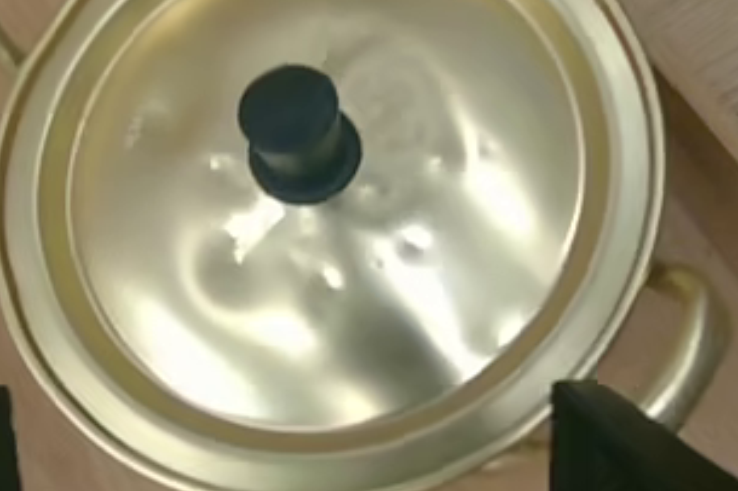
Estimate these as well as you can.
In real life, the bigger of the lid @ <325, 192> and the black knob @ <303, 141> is the lid.
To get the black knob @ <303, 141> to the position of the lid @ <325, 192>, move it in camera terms 0.1in to the right, 0.4in down and 0.7in forward.
